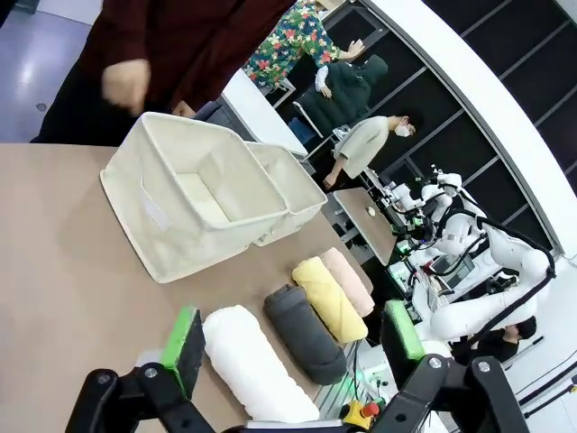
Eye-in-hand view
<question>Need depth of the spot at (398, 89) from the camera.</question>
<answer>4.13 metres</answer>
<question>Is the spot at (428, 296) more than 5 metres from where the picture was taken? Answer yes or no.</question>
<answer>no</answer>
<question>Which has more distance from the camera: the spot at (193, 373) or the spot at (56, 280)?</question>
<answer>the spot at (56, 280)</answer>
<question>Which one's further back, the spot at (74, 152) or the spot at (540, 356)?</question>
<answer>the spot at (540, 356)</answer>
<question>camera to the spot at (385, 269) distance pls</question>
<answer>2.17 metres</answer>
